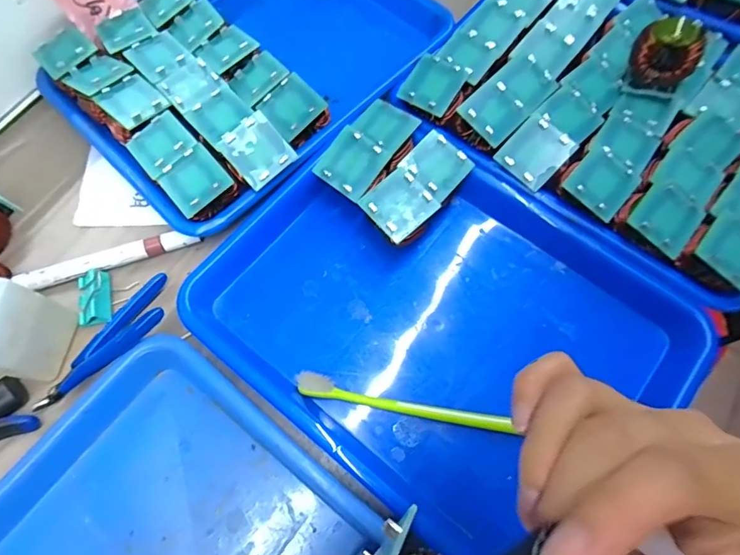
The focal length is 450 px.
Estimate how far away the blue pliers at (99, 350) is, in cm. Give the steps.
Edge pixels: (167, 276), (33, 410)
Real span across the line of sight ≈ 14.1 cm
Apparent span = sqrt((167 - 33)^2 + (410 - 276)^2) = 190 px
Distance from the camera = focal length * real span / apparent span = 450 * 14.1 / 190 = 33.4 cm
